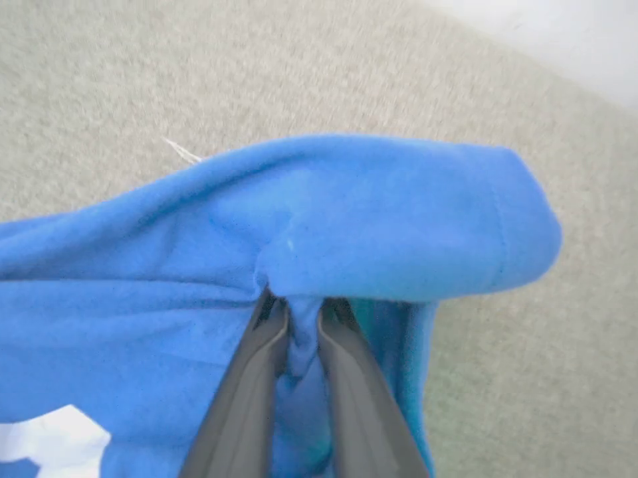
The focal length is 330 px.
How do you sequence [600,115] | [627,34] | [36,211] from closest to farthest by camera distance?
[36,211] → [600,115] → [627,34]

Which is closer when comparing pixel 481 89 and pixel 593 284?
pixel 593 284

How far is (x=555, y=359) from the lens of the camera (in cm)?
12.2

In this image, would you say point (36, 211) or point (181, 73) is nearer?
point (36, 211)

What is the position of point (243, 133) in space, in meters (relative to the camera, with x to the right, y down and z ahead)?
(-0.031, -0.043, 0.135)

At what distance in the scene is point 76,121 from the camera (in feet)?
0.42

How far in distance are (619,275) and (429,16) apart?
0.489 feet

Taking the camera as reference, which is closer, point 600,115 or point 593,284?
point 593,284

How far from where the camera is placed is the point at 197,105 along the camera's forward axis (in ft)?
0.45

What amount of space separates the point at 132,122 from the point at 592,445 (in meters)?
0.21

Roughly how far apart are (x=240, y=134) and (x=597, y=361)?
166 millimetres

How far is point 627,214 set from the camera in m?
0.14

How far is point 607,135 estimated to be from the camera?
0.16 meters

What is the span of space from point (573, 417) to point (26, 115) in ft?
0.80

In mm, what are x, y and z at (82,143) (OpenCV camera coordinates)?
(-93, -38, 126)

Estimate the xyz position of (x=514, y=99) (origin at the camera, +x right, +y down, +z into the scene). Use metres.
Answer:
(0.091, -0.065, 0.159)

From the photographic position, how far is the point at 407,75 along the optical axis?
15.6 centimetres

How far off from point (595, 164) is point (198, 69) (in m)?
0.18

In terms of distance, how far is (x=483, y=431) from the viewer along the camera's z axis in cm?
11.1

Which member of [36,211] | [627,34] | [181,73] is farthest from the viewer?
[627,34]

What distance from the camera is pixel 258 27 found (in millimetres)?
155

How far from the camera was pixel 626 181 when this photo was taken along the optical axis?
0.15 m
